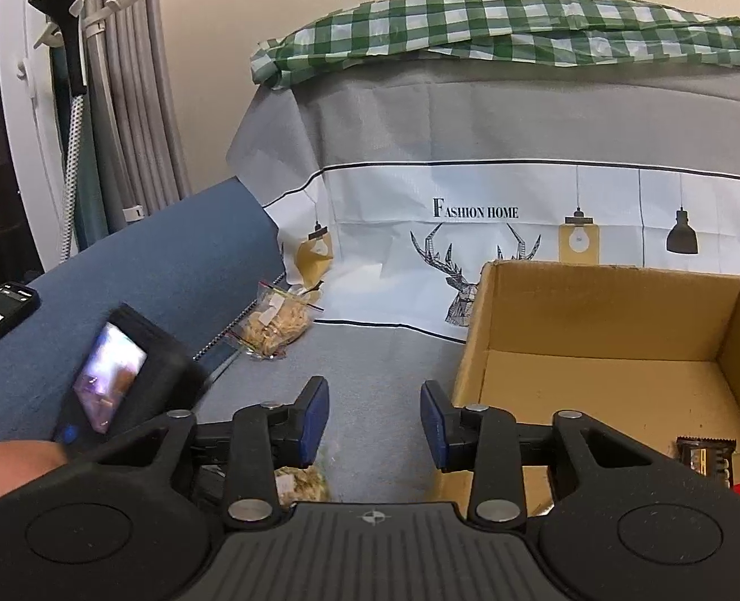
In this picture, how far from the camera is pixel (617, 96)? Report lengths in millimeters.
I'd estimate 474 mm.
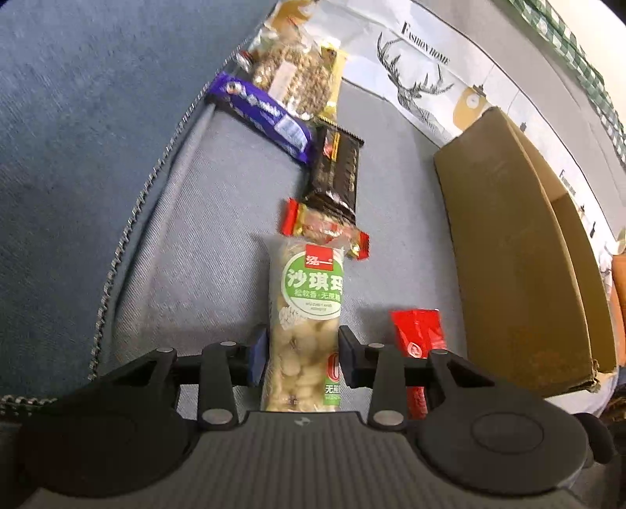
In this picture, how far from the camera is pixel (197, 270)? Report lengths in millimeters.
I'd estimate 169 mm.
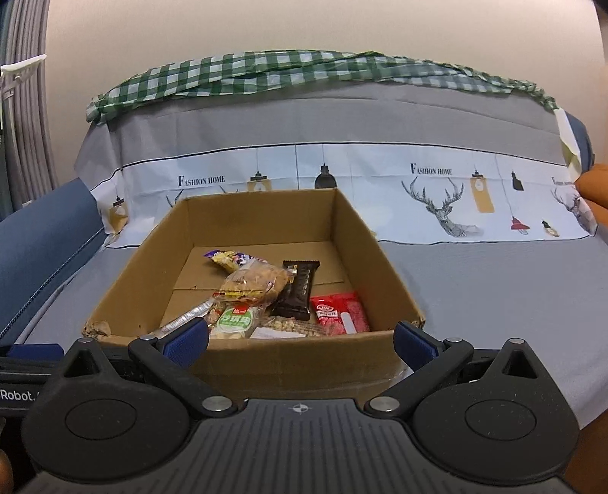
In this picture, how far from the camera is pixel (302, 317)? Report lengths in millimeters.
I'd estimate 336 mm.
